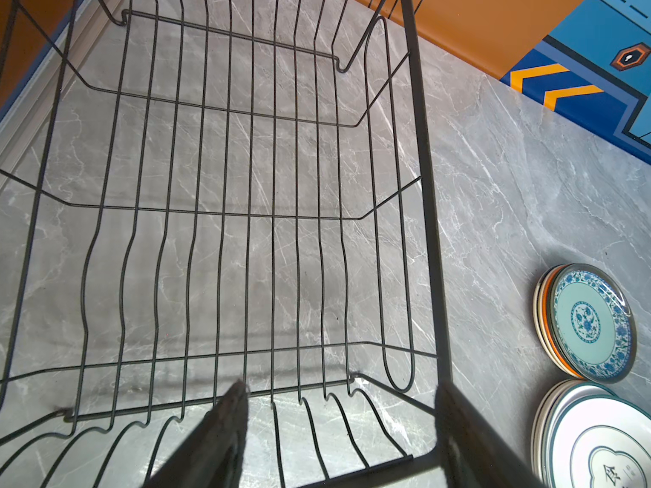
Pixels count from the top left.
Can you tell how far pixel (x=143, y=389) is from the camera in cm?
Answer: around 28.3cm
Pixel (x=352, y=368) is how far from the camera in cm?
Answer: around 33.3cm
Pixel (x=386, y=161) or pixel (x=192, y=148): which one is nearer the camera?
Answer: pixel (x=192, y=148)
